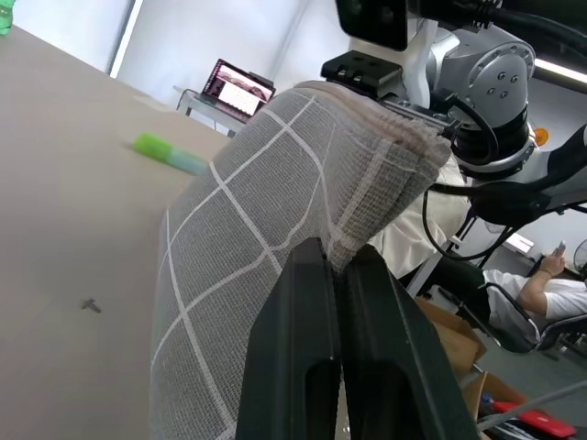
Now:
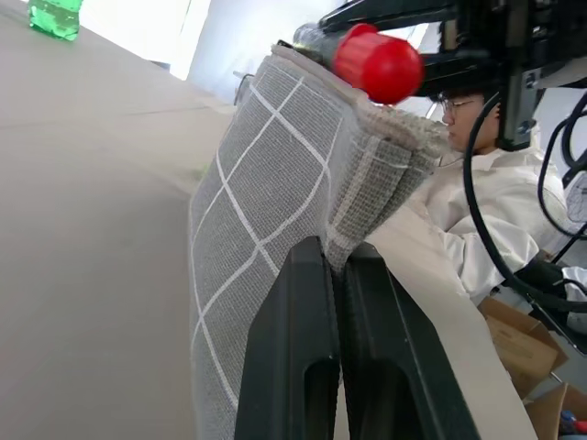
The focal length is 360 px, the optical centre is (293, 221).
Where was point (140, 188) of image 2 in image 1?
[83, 156]
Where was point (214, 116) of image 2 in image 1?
[153, 114]
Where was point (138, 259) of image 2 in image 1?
[83, 200]
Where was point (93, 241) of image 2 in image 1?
[41, 185]
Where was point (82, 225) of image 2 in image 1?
[30, 174]
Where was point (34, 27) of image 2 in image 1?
out of view
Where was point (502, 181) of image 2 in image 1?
hidden
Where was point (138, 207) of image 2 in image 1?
[81, 168]
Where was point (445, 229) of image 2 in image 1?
hidden
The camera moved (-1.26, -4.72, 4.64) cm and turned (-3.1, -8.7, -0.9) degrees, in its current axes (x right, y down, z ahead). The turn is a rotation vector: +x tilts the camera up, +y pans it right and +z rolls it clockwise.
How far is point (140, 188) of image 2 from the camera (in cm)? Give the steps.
Match in image 1: (83, 156)
Lens distortion: small
With the camera's turn undone = (83, 156) rotated by (3.1, 8.7, 0.9) degrees = (150, 138)
Parallax in y = 138 − 188 = -50 px
Pixels from centre = 138 − 221 = -83 px
Depth = (focal length × move down − pixels from centre × move ahead) ÷ parallax = (360 × (-4.72) − (-83) × 4.64) ÷ (-50) = (-1699.2 − (-385.12)) ÷ (-50) = -1314.08 ÷ (-50) = 26.3 cm
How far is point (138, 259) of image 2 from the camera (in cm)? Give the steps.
Match in image 1: (83, 200)
Lens distortion: small
With the camera's turn undone = (83, 200) rotated by (3.1, 8.7, 0.9) degrees = (150, 180)
Parallax in y = 180 − 259 = -79 px
Pixels from centre = 180 − 221 = -41 px
Depth = (focal length × move down − pixels from centre × move ahead) ÷ parallax = (360 × (-4.72) − (-41) × 4.64) ÷ (-79) = (-1699.2 − (-190.24)) ÷ (-79) = -1508.96 ÷ (-79) = 19.1 cm
